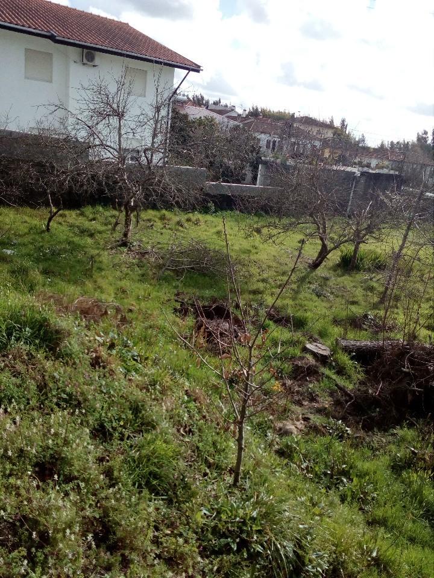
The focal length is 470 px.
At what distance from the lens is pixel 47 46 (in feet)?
60.8

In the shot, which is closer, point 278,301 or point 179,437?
point 179,437

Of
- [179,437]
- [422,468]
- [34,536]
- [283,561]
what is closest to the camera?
[34,536]

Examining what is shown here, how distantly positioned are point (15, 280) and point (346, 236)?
27.8 ft

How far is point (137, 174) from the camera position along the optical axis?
11.8m

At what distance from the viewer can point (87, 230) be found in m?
11.7

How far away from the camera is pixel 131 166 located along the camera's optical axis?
12.2 metres

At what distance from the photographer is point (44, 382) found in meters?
4.16

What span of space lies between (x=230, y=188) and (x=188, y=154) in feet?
16.5

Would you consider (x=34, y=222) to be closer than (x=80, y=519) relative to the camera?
No

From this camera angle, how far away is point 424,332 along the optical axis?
29.4ft

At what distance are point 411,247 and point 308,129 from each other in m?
16.6

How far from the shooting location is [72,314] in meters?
5.57

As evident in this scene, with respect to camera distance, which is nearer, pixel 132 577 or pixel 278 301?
pixel 132 577

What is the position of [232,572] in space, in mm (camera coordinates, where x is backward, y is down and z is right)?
(-3283, 1994, 112)

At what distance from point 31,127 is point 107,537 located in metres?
15.9

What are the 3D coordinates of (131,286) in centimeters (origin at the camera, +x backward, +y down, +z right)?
(-878, -4, -160)

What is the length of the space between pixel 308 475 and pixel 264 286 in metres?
5.80

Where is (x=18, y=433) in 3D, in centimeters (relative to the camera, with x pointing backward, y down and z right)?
(-345, 107, -146)

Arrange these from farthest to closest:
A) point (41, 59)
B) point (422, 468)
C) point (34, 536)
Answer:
point (41, 59) > point (422, 468) > point (34, 536)

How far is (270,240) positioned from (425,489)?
1008 cm

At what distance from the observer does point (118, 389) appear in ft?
14.5

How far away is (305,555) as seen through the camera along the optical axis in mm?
3500
